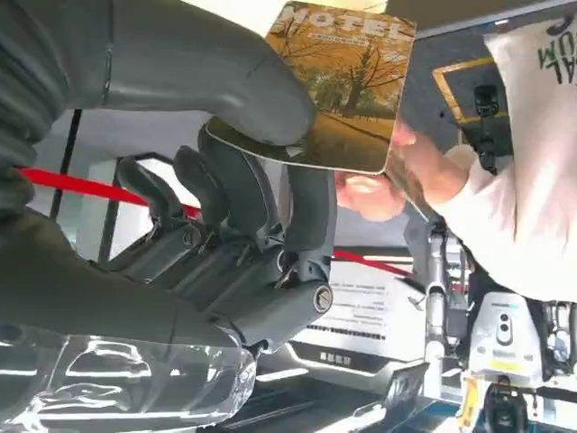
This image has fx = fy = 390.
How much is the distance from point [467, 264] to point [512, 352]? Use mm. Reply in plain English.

Between point [467, 264] and point [512, 352], the distance is 413 millimeters.

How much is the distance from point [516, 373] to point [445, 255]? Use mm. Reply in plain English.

Between point [516, 373] and point [445, 255], the distance is 557 millimeters.

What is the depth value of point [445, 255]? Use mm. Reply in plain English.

The camera sees point [445, 255] at a depth of 1809 millimeters.

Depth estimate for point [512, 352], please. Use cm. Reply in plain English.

The camera sees point [512, 352] at a depth of 152.6 centimeters.

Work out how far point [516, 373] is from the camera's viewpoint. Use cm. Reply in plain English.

The camera sees point [516, 373] at a depth of 151.0 centimeters.

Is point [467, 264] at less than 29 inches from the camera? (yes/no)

no

